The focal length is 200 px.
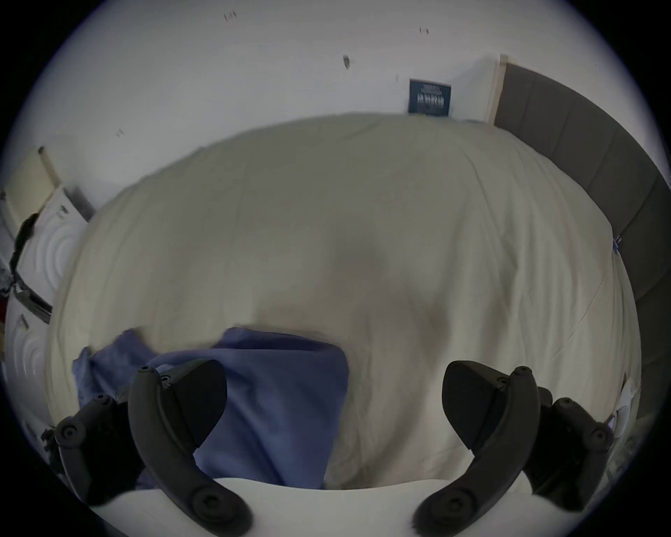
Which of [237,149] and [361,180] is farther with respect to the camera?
[237,149]

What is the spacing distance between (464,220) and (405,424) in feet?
0.779

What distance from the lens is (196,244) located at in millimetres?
233

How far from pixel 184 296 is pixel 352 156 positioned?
0.340 m

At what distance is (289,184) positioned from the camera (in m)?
0.282

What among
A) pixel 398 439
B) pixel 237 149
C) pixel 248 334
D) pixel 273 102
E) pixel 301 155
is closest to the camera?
pixel 398 439

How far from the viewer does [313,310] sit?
0.576 ft

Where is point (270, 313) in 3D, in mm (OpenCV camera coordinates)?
(-61, 42, 177)

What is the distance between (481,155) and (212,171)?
1.971ft

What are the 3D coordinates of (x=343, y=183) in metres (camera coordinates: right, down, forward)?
(0.011, -0.124, 0.271)

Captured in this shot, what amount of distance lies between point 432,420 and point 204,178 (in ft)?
1.746

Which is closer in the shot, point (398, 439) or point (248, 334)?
point (398, 439)

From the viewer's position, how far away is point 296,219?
238mm

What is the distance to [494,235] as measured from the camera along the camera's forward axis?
20.0 cm

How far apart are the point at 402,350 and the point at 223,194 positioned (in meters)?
0.349

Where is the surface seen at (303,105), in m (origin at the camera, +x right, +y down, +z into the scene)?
(-0.113, -0.576, 0.538)

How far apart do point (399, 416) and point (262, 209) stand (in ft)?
0.928

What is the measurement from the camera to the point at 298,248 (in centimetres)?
21.4

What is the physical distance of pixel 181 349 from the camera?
0.158 meters

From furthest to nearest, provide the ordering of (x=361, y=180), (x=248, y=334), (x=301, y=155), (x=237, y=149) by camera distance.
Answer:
(x=237, y=149), (x=301, y=155), (x=361, y=180), (x=248, y=334)

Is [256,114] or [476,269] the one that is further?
[256,114]

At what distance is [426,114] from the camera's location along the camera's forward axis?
1.878 feet

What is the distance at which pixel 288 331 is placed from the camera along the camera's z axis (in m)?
0.167
